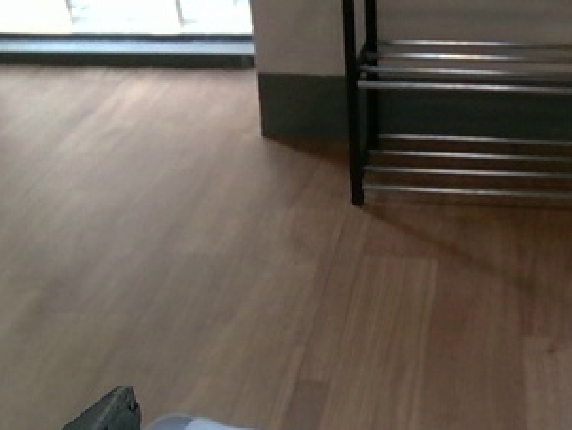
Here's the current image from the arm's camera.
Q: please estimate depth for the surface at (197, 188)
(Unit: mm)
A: about 1183mm
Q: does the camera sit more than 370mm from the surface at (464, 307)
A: yes
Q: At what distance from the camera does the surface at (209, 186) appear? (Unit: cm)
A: about 118.6cm
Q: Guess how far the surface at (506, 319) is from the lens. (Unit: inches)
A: about 34.0in
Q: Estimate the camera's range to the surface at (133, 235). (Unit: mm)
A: about 1079mm
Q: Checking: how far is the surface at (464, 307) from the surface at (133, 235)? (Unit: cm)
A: about 47.0cm
